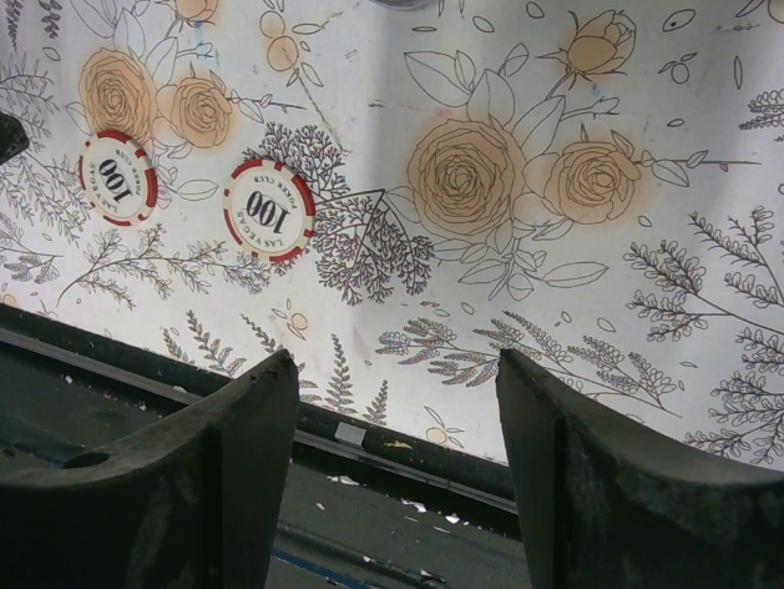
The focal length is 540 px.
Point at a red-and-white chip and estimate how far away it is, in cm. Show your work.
Pixel: (117, 176)
Opposite edges: (99, 132), (136, 222)
Span in pixels = sqrt((136 - 99)**2 + (222 - 132)**2) = 97 px
Actual span ~ 4.0 cm
Depth = focal length * actual span / span in pixels = 540 * 4.0 / 97 = 22.3 cm
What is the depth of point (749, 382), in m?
0.173
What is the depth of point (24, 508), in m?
0.044
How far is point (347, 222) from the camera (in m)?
0.203
